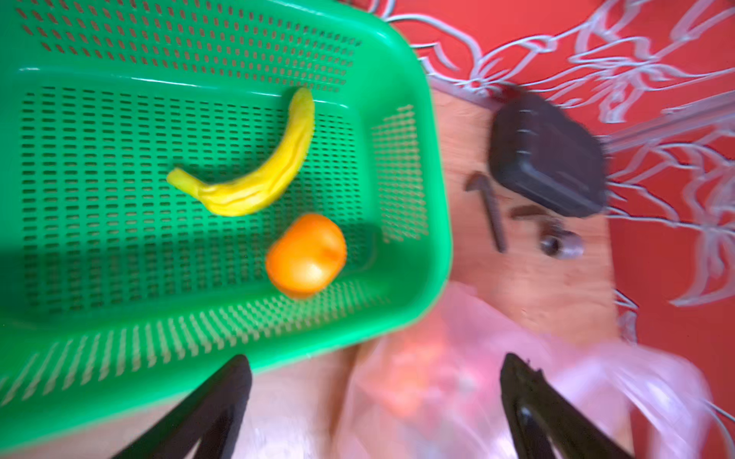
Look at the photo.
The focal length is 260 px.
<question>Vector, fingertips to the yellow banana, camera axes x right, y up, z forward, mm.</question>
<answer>(-118, 69, 128)</answer>
